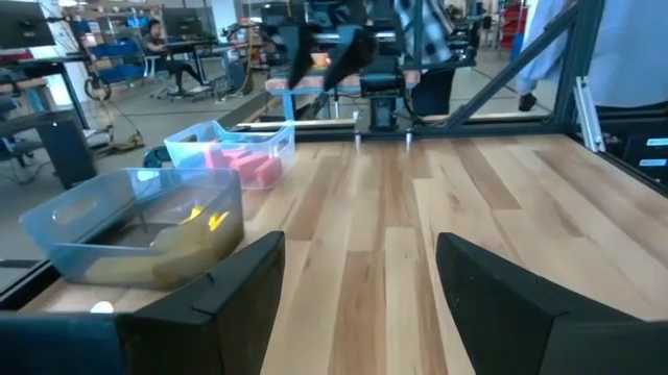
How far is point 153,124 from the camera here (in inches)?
155.26

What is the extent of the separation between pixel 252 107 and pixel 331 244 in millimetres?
4026

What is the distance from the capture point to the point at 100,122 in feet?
13.26

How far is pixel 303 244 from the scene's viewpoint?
396 mm

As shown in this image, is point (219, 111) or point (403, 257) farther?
point (219, 111)

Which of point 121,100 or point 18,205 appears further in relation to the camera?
point 121,100

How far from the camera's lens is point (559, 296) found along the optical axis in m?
0.07

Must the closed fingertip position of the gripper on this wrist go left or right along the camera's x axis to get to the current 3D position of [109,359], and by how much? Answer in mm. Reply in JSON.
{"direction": "left", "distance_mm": 34}

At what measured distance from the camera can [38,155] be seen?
346.0 cm

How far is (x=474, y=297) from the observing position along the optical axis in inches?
3.35

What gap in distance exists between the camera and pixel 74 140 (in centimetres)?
294.6

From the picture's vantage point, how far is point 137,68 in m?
4.12

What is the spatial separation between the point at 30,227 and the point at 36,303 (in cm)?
7.7

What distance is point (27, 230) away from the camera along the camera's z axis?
338mm

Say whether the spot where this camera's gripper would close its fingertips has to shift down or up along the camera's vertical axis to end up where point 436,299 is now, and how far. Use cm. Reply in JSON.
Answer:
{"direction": "down", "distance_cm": 7.9}

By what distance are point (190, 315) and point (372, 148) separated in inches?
24.96

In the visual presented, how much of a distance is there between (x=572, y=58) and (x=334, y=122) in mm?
483

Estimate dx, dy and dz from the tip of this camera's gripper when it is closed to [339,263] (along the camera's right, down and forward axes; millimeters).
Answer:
(-7, 58, 251)

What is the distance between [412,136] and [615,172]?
34.2cm

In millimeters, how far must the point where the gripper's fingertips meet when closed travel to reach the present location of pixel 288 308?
222

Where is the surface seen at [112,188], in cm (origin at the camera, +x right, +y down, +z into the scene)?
(-29.3, -0.3, 43.8)

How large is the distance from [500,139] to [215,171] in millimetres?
545

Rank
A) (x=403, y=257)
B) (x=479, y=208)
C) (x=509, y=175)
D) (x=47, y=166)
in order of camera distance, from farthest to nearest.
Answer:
(x=47, y=166), (x=509, y=175), (x=479, y=208), (x=403, y=257)

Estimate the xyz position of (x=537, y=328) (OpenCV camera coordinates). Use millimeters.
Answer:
(38, 26, 64)

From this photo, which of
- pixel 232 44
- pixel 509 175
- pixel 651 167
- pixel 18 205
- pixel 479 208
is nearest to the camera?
pixel 479 208

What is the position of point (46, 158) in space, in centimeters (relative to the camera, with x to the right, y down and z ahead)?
(-303.8, -33.2, 350.2)

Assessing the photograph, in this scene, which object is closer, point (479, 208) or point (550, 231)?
point (550, 231)
